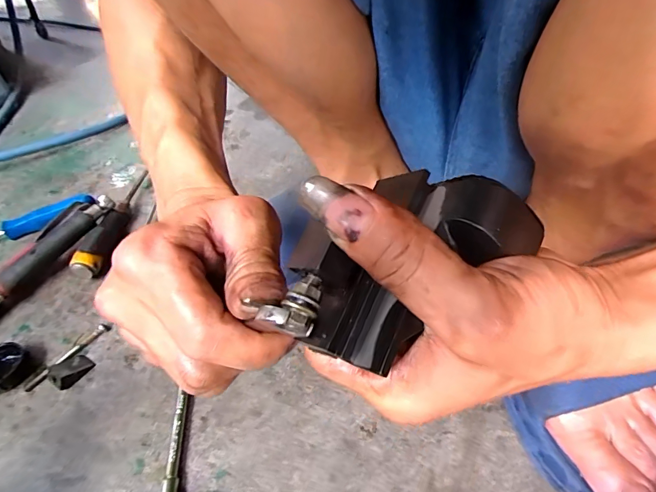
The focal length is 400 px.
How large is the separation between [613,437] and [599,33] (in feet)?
0.867

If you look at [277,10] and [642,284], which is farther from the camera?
[277,10]

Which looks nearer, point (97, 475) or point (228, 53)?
point (228, 53)

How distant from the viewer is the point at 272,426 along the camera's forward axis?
0.328 meters

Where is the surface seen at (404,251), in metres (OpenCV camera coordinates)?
(0.025, 0.002, 0.125)

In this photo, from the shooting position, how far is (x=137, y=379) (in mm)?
376

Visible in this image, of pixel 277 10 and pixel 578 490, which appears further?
pixel 578 490

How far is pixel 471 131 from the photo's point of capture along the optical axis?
24.2 cm

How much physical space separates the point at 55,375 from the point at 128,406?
0.073 metres

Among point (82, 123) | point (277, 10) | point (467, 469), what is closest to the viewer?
point (277, 10)

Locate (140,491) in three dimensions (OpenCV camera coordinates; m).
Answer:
(-0.135, 0.180, 0.308)

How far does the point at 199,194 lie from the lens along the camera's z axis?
233mm

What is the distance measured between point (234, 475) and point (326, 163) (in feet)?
0.818

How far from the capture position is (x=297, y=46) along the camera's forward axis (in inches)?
7.61

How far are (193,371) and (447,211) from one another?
0.396 ft

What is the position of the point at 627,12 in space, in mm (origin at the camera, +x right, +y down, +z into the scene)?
(74, -58, 91)

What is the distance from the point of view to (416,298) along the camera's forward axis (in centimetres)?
12.6

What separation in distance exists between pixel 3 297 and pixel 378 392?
44.9 centimetres

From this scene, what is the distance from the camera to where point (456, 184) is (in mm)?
151

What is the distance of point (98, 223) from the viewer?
495mm

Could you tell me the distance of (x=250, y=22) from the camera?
0.598 ft

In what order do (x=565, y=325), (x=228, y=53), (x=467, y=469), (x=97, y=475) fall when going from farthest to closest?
(x=97, y=475) > (x=467, y=469) > (x=228, y=53) > (x=565, y=325)

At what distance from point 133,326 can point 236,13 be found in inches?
5.60
